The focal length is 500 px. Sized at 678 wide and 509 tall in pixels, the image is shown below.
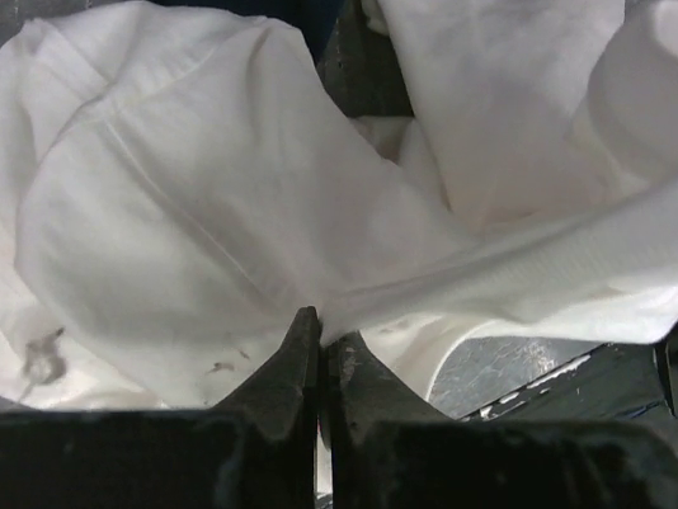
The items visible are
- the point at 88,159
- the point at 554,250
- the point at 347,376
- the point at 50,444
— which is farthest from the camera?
the point at 88,159

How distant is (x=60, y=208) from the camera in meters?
0.150

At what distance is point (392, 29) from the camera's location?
0.218 meters

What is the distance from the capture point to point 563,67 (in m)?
0.233

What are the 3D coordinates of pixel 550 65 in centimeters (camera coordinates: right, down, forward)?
(9.9, -8.9, 23.2)

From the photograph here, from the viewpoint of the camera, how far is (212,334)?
0.522ft

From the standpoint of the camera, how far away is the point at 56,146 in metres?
0.146

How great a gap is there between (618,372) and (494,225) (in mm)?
180

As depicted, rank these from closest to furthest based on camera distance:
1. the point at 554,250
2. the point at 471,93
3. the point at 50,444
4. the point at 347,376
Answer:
the point at 50,444 < the point at 347,376 < the point at 554,250 < the point at 471,93

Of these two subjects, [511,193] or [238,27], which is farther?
[511,193]

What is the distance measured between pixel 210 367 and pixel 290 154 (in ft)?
0.244

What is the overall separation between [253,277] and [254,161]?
0.037m

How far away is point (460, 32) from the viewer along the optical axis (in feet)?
0.730

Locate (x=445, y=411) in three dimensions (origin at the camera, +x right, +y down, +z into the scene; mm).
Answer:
(63, 94, 297)

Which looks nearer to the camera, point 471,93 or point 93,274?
point 93,274

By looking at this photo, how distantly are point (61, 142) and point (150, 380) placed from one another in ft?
0.261

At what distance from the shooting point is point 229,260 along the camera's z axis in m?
0.158

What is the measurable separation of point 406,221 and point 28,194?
0.119 m

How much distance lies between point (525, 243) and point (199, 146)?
100 mm

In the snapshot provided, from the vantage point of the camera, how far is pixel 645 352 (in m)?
0.333

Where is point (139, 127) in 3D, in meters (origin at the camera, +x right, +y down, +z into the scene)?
(-0.061, -0.039, 0.149)

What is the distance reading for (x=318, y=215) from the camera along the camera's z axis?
16.2 cm

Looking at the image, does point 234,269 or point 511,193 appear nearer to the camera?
point 234,269
